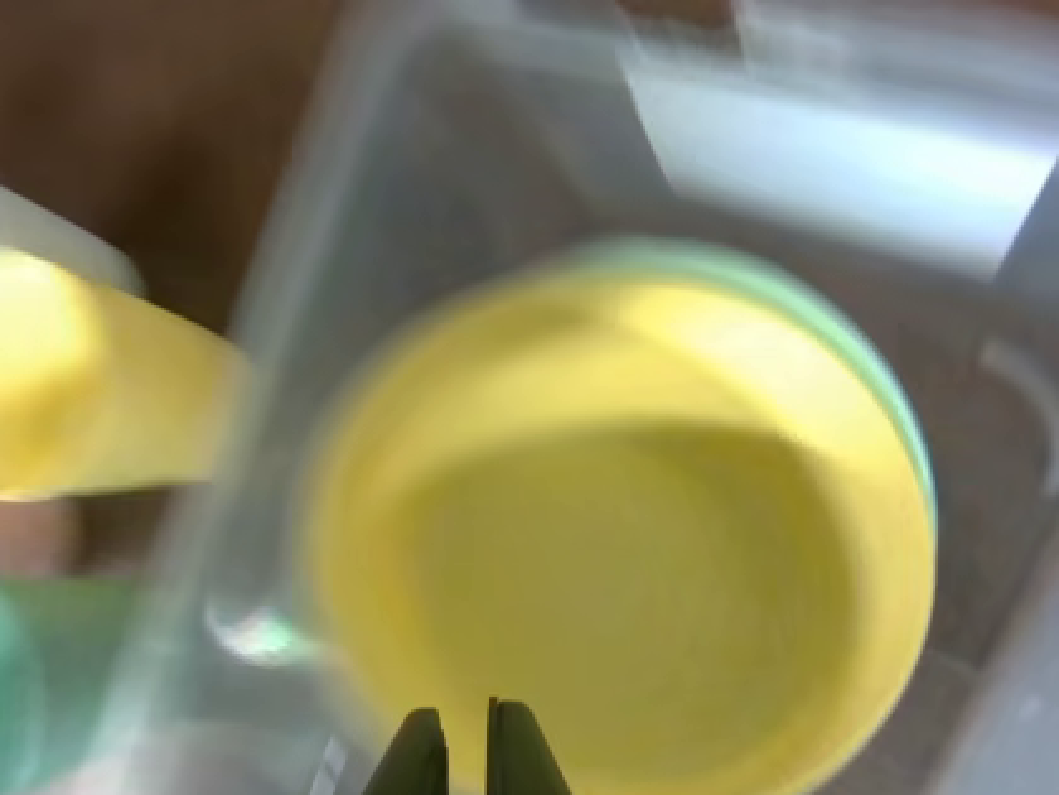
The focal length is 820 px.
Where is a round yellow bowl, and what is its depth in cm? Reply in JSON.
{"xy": [619, 531], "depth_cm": 18.0}
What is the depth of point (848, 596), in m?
0.156
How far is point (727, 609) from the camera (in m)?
0.168
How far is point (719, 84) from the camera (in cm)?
15.9
